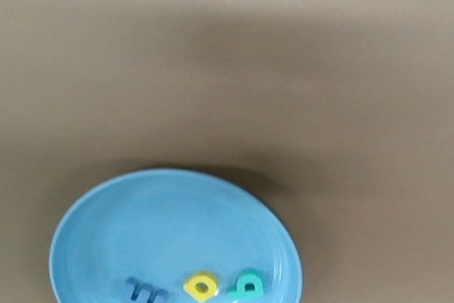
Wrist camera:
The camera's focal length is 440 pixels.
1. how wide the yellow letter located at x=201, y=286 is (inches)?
About 1.0 in.
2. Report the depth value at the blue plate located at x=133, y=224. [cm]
Around 35.0 cm.
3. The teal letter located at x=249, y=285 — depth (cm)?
Depth: 37.3 cm.
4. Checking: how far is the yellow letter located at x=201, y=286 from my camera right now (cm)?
Estimated at 37.1 cm.
